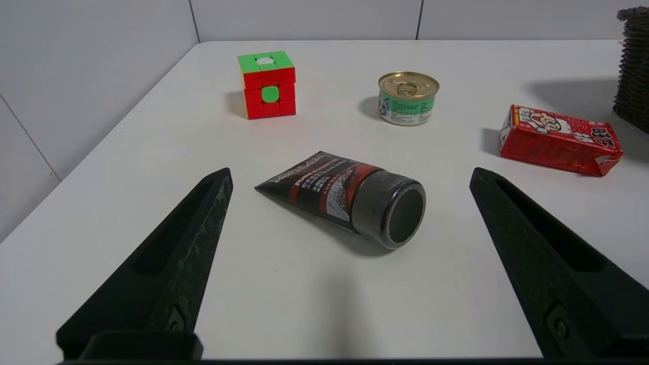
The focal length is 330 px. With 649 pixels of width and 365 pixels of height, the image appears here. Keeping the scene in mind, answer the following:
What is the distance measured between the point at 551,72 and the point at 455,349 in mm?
465

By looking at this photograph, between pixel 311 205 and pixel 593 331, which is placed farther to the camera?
pixel 311 205

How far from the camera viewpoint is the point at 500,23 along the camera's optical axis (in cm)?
58.1

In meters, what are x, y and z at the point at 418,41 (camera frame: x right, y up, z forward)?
(0.175, 0.249, 0.584)

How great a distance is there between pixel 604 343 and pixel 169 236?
0.324 ft

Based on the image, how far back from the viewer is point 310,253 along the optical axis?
0.228m

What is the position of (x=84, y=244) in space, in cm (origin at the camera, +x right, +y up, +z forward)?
(-17.3, -4.7, 23.7)

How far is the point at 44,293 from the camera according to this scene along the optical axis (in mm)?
206

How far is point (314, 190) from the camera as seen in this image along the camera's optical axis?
0.235 m

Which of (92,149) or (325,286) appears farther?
(92,149)

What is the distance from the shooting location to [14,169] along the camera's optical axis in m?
0.261

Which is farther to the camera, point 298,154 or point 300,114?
point 300,114

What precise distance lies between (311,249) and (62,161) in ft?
0.848

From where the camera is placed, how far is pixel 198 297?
0.287ft

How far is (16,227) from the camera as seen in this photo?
26.4 cm

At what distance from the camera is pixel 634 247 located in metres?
0.230

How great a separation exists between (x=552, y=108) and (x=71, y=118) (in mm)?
529

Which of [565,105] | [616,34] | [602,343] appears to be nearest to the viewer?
[602,343]

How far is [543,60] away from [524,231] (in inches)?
21.76

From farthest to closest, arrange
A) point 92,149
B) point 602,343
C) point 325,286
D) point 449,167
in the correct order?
point 92,149, point 449,167, point 325,286, point 602,343

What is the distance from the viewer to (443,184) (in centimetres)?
28.3

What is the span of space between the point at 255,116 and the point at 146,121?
0.413 ft

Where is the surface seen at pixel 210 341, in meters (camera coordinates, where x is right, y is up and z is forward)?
(-0.062, -0.091, 0.183)
